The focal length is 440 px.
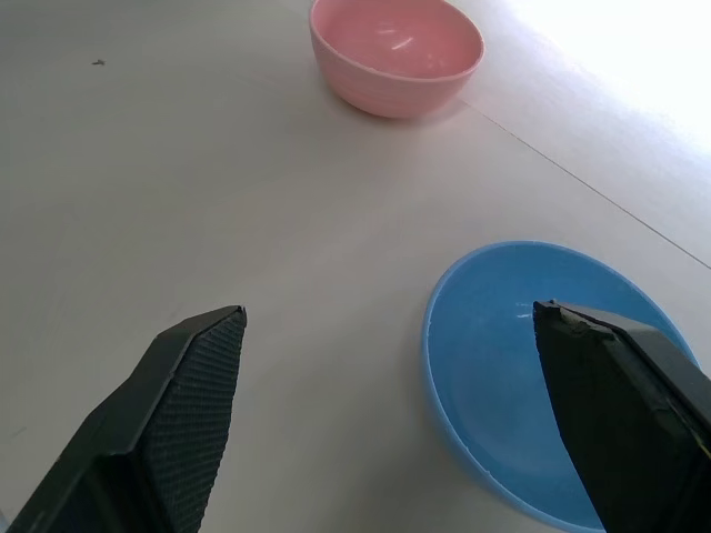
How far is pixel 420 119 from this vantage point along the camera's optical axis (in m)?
0.34

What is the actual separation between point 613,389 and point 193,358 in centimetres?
6.9

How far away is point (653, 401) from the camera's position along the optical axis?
63 mm

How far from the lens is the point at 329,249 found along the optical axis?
10.27 inches

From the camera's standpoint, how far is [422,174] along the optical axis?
31.3 centimetres

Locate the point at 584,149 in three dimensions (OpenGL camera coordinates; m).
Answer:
(0.200, 0.099, -0.370)

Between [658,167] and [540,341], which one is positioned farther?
[658,167]

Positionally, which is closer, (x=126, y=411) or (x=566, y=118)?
(x=126, y=411)

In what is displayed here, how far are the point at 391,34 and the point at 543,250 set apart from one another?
240 mm

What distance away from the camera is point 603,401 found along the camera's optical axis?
7.2 cm

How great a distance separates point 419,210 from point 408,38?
0.563 feet

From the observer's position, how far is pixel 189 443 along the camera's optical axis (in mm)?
70

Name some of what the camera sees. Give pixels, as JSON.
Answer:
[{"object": "blue bowl", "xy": [494, 372]}]

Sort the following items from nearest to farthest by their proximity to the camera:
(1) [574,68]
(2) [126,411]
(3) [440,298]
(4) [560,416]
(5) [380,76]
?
(2) [126,411] → (4) [560,416] → (3) [440,298] → (5) [380,76] → (1) [574,68]

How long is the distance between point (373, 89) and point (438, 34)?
10.9 centimetres

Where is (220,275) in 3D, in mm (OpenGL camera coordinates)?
(-71, -5, -239)

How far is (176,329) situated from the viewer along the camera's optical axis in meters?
0.08

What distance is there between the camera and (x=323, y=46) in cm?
29.0
